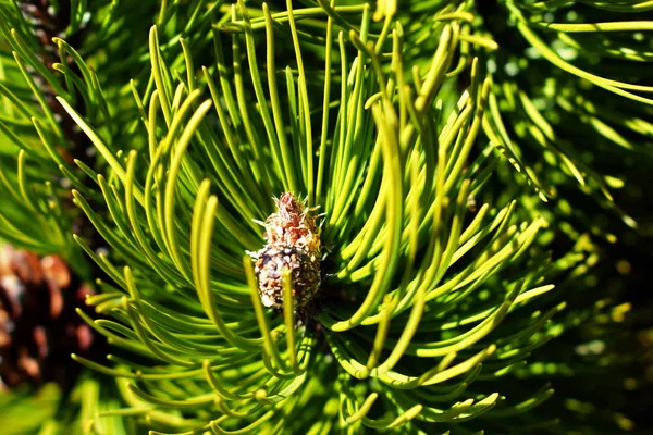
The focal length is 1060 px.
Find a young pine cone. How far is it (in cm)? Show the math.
Location: (290, 255)
Endpoints: (281, 307), (292, 194)
Size in the image = √((292 - 281)² + (307 - 194)²) = 114 px
Real size ≈ 1.8 cm
Distance from the camera = focal length × real size / size in the image = 1060 × 1.8 / 114 = 16.7 cm
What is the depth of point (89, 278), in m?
0.205
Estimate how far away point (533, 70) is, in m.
0.202
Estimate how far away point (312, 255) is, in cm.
16.9
